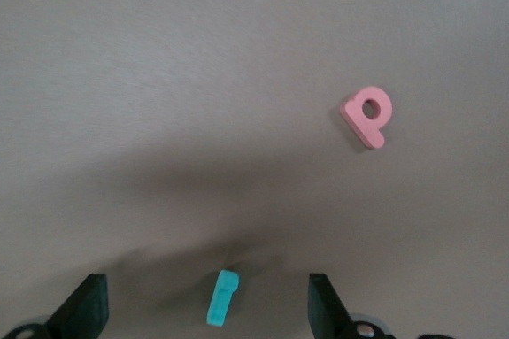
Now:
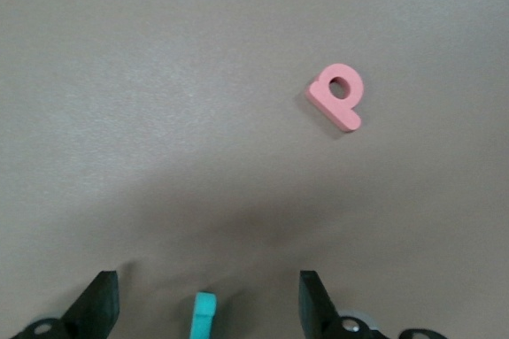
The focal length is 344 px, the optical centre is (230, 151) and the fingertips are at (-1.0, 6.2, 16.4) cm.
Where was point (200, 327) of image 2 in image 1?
[221, 298]
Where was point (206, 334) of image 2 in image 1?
[226, 305]
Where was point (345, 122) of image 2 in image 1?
[371, 140]
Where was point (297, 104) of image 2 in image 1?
[331, 118]
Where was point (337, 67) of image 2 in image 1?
[372, 90]
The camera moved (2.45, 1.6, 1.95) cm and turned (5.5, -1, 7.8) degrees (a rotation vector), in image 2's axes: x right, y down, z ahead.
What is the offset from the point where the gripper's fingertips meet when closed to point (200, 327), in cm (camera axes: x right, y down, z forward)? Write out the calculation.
Same point in image 1: (221, 298)
Lens distortion: small
Corrected for the turn = (221, 298) rotated by (-5.5, 1, -7.8) degrees = (250, 338)
Parallax in x = 250 - 200 = 50 px
Pixels from centre = 250 - 230 = 20 px
Depth = (focal length · move right - pixels from centre · move ahead) / parallax = (344 · 2.45 - 20 · 1.95) / 50 = (842.8 - 39) / 50 = 803.8 / 50 = 16.1 cm
Right of the camera = (x - centre x) · depth / focal length = (200 - 230) · 16.1 / 344 = -1.4 cm
Down from the camera = (y - centre y) · depth / focal length = (327 - 151) · 16.1 / 344 = 8.2 cm
Offset = (right, down, depth) - fingertips = (-1.4, 8.2, 16.1) - (-1.0, 6.2, 16.4) = (-0.4, 2.0, -0.3) cm
Would the fingertips close on that exact spot? no
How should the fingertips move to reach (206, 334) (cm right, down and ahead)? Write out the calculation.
Same point in image 1: (226, 305)
Lens distortion: small
Corrected for the turn = (226, 305) rotated by (-5.5, 1, -7.8) degrees = (256, 345)
Parallax in x = 256 - 206 = 50 px
Pixels from centre = 256 - 230 = 26 px
Depth = (focal length · move right - pixels from centre · move ahead) / parallax = (344 · 2.45 - 26 · 1.95) / 50 = (842.8 - 50.7) / 50 = 792.1 / 50 = 15.8 cm
Right of the camera = (x - centre x) · depth / focal length = (206 - 230) · 15.8 / 344 = -1.1 cm
Down from the camera = (y - centre y) · depth / focal length = (334 - 151) · 15.8 / 344 = 8.4 cm
Offset = (right, down, depth) - fingertips = (-1.1, 8.4, 15.8) - (-1.0, 6.2, 16.4) = (-0.1, 2.2, -0.6) cm
Would the fingertips close on that exact spot? no
